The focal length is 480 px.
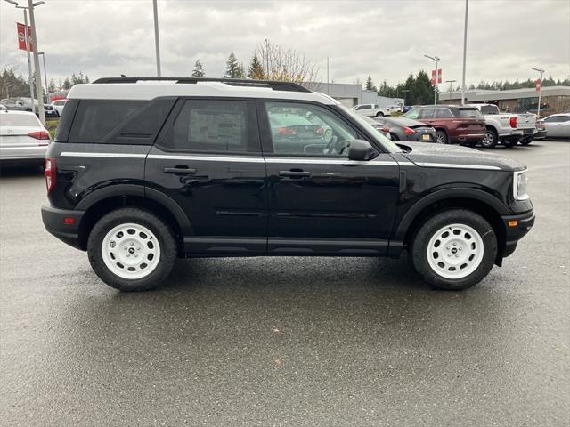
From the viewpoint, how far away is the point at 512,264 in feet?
17.5

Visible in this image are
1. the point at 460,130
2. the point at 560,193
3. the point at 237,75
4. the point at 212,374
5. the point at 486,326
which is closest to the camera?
the point at 212,374

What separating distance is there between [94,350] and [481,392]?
8.53ft

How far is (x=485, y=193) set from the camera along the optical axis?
4.35 meters

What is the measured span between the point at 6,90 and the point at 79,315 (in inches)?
2790

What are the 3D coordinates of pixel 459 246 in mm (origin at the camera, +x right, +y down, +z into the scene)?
(1637, 314, 4520)

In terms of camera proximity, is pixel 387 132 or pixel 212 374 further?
pixel 387 132

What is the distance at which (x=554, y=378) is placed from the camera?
3055 millimetres

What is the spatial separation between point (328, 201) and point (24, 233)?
4.55 m

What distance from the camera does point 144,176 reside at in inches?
168

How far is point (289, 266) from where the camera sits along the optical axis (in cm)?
532

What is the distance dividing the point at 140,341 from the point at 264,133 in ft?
6.72

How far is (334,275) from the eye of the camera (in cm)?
502

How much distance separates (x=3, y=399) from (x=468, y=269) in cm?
383

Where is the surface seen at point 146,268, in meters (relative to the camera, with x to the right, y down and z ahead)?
(-1.30, 0.51, 4.52)

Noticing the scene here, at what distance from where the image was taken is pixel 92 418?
265 cm

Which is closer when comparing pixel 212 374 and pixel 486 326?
pixel 212 374

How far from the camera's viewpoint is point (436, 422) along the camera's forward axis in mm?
2617

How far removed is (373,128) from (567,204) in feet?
18.7

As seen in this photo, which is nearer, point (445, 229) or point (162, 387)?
point (162, 387)

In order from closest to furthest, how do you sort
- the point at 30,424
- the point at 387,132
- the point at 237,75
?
the point at 30,424 → the point at 387,132 → the point at 237,75

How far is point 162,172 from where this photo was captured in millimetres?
4277

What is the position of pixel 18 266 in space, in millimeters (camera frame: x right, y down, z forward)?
(-2882, 573, 5195)
